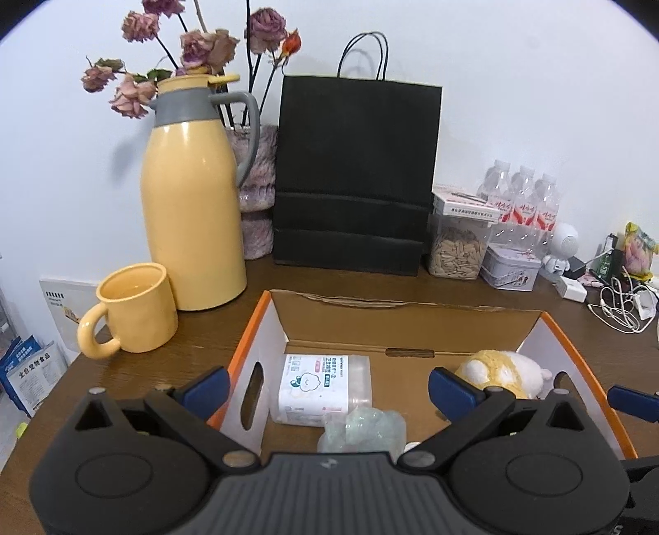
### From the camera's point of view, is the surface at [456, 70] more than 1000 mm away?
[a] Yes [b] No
b

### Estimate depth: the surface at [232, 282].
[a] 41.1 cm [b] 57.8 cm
a

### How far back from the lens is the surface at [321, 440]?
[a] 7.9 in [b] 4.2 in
a

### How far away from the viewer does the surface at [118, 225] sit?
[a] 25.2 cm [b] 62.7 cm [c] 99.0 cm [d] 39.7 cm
b

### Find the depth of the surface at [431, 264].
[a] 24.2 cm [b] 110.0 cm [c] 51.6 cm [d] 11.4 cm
c

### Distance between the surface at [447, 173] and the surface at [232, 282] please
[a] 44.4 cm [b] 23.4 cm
a

